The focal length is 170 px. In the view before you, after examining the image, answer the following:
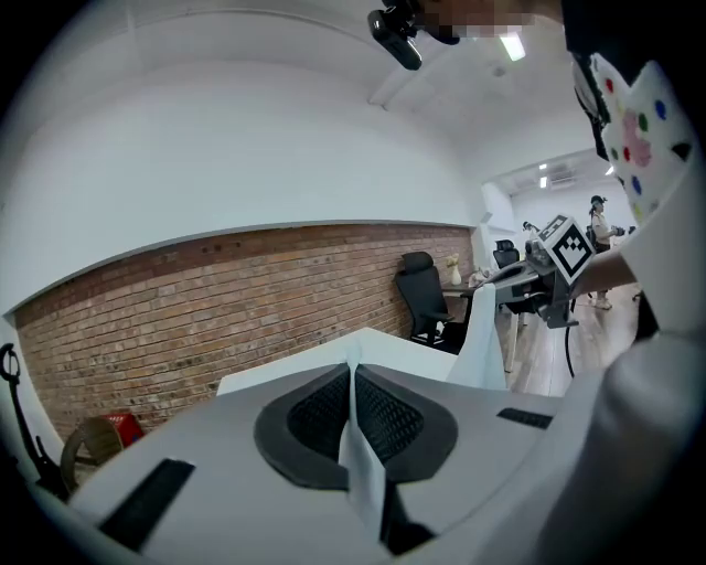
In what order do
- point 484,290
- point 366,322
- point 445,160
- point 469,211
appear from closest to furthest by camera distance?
point 484,290, point 366,322, point 445,160, point 469,211

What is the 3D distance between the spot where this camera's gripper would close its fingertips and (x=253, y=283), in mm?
951

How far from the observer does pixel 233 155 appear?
66.9 centimetres

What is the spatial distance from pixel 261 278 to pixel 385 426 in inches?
39.02

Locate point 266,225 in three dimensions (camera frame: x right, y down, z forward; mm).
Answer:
(-448, -307, 809)

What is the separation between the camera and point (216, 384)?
729 millimetres

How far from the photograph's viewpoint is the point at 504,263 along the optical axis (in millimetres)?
2053

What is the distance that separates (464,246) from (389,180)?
1745 mm

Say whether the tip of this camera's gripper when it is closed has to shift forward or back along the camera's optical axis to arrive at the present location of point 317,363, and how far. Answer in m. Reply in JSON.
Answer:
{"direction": "forward", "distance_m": 0.566}

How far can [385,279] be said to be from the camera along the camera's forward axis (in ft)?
4.474

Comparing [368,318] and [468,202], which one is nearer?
[368,318]

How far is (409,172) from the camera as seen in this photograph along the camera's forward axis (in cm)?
138.3

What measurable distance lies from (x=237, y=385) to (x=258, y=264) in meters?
0.639

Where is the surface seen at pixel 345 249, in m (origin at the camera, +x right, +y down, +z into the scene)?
(-0.032, -0.238, 1.181)

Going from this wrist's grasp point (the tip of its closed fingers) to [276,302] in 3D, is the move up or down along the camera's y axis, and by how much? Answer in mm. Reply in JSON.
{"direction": "down", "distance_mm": 66}

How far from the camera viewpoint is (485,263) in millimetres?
2243

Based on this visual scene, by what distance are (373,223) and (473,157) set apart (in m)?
2.465

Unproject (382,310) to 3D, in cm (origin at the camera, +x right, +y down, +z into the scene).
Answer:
(26.3, 22.9, 134.1)

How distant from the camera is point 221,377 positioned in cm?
74.7

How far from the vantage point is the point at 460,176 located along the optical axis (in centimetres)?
204.2

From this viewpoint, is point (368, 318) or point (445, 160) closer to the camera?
point (368, 318)

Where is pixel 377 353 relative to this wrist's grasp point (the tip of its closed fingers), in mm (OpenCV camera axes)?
(110, 251, 566)

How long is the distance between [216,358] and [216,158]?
111.1cm

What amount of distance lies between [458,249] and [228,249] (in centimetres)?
257.3

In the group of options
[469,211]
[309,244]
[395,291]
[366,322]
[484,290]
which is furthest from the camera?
[469,211]

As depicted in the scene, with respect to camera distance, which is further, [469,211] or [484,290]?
[469,211]

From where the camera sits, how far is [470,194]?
6.914ft
